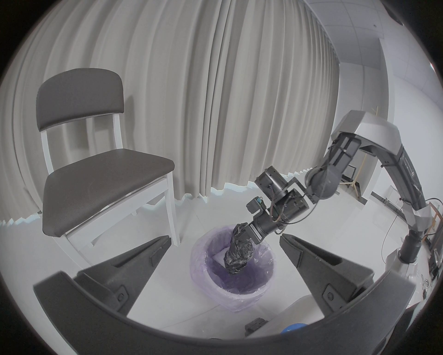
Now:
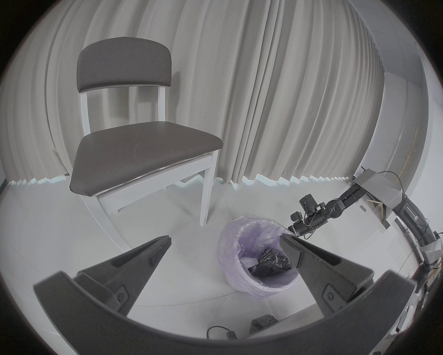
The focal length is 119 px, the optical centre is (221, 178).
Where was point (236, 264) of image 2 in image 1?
[206, 278]
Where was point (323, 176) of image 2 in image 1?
[291, 171]
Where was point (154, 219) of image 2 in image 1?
[129, 247]
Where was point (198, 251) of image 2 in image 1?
[177, 271]
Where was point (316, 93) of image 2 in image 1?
[270, 95]
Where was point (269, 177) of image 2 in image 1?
[238, 183]
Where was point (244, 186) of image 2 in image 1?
[215, 197]
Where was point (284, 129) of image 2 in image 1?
[243, 135]
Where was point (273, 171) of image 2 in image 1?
[240, 177]
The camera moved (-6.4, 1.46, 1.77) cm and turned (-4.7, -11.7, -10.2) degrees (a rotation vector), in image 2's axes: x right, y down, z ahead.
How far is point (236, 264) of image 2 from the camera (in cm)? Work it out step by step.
In image 1: (206, 278)
Lens distortion: too large to triangulate
Estimated depth ≈ 25.5 cm
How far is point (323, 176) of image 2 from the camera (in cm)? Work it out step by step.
In image 1: (291, 171)
Lens distortion: too large to triangulate
Estimated depth ≈ 134.8 cm
